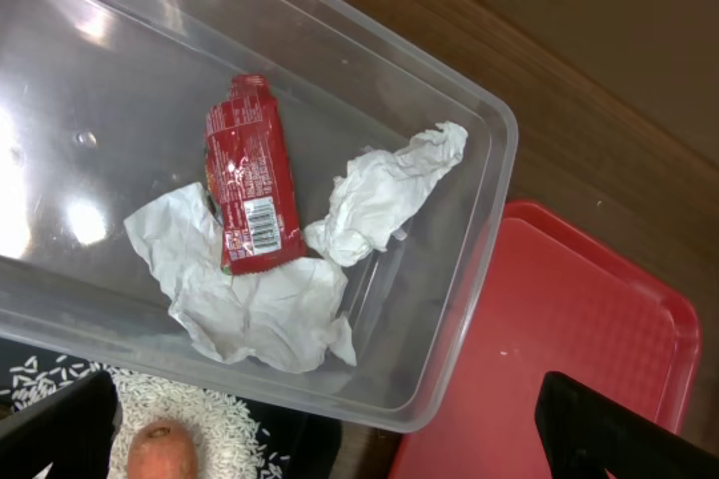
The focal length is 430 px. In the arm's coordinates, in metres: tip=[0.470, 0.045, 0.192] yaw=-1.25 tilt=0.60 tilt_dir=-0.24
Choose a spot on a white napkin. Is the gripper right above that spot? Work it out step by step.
White napkin: at (260, 314)
Spot straight below the gripper: (231, 309)
Error right in the image: about 0.020 m
Error up in the image: about -0.004 m
Image right, in the arm's axes = (cos(yaw), sin(yaw)) = (cos(-1.25), sin(-1.25)) = (0.315, -0.949)
Image up, in the arm's axes = (-sin(yaw), cos(yaw)) = (0.949, 0.315)
Move = error right * image right + error up * image up = 0.020 * (0.315, -0.949) + (-0.004) * (0.949, 0.315) = (0.003, -0.020) m
Target = tip + move = (0.470, 0.045) + (0.003, -0.020) = (0.473, 0.025) m
Distance to move = sqrt(0.003^2 + (-0.020)^2) = 0.02022 m
Lined up (within 0.02 m)? 0.02022 >= 0.02, so no
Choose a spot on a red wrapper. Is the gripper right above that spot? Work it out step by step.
Red wrapper: at (248, 174)
Spot straight below the gripper: (231, 309)
Error right in the image: about 0.008 m
Error up in the image: about 0.077 m
Image right, in the arm's axes = (cos(yaw), sin(yaw)) = (cos(-1.25), sin(-1.25)) = (0.315, -0.949)
Image up, in the arm's axes = (-sin(yaw), cos(yaw)) = (0.949, 0.315)
Move = error right * image right + error up * image up = 0.008 * (0.315, -0.949) + 0.077 * (0.949, 0.315) = (0.076, 0.017) m
Target = tip + move = (0.470, 0.045) + (0.076, 0.017) = (0.546, 0.062) m
Distance to move = sqrt(0.076^2 + 0.017^2) = 0.078 m
Lined up (within 0.02 m)? 0.078 >= 0.02, so no
